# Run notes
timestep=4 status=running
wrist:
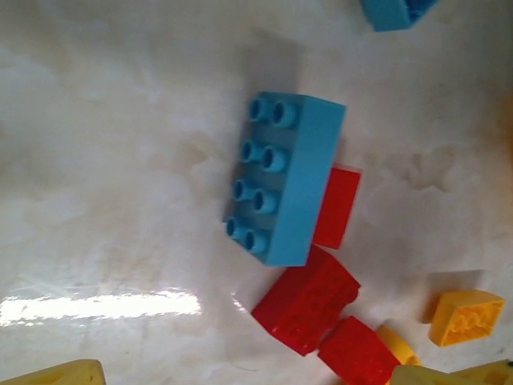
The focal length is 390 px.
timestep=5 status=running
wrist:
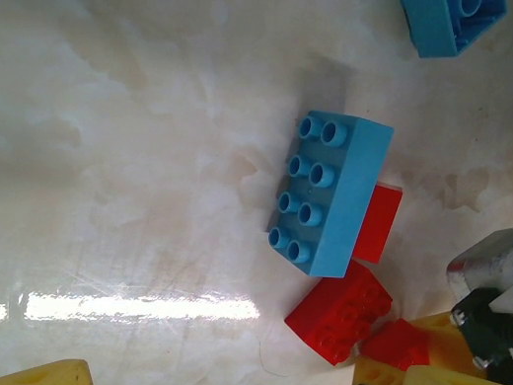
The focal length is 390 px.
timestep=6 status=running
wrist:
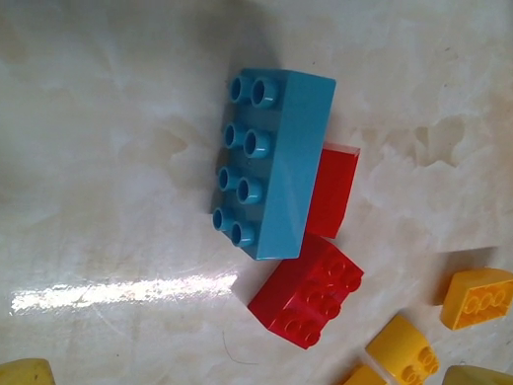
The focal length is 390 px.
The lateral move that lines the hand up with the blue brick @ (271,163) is 7 mm to the right.
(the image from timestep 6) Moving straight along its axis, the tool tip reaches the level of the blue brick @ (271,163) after 56 mm.
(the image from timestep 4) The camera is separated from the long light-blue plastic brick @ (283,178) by 140 mm.
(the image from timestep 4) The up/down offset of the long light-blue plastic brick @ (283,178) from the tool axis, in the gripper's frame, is 30 mm up.
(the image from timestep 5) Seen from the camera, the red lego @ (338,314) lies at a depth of 190 mm.
